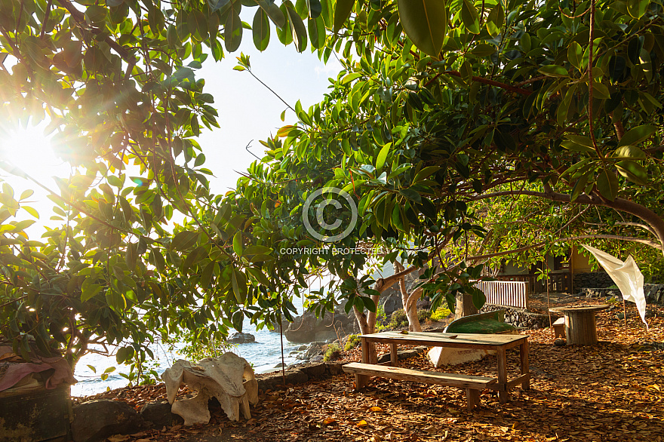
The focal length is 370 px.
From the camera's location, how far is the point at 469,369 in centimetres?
508

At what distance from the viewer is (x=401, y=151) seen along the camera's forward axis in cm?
186

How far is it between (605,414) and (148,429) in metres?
4.00

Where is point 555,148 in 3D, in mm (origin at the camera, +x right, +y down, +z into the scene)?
(1418, -461, 2326)

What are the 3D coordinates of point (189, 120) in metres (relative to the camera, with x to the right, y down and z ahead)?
(-0.60, -0.42, 1.54)

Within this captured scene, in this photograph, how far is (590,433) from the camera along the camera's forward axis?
2879 mm

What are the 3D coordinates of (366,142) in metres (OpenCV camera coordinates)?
(0.21, -0.48, 2.22)

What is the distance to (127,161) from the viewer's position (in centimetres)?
171

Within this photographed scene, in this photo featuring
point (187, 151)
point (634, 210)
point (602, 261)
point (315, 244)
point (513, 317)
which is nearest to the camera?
point (187, 151)

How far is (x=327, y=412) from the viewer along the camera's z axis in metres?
3.55

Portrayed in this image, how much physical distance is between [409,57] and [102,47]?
1418 mm

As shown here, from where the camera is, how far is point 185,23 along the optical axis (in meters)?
1.03

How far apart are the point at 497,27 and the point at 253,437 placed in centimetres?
327

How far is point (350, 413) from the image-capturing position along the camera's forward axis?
353 cm

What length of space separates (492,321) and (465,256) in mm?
1408

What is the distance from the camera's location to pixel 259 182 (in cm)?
319

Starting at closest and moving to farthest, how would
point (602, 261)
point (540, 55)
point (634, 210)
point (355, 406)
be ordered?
point (540, 55)
point (634, 210)
point (355, 406)
point (602, 261)

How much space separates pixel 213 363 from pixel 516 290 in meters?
8.71

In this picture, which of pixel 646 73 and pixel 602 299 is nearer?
pixel 646 73

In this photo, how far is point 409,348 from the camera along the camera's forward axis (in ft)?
21.3

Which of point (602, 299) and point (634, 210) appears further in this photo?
point (602, 299)

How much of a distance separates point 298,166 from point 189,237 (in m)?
2.01

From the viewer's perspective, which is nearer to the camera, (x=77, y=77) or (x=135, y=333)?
(x=77, y=77)
